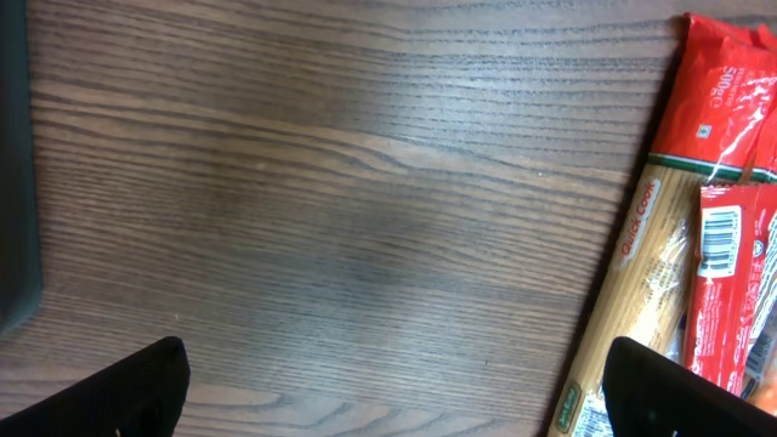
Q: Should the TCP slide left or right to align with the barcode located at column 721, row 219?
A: Right
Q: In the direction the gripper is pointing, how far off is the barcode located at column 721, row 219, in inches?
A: Approx. 3.4 inches
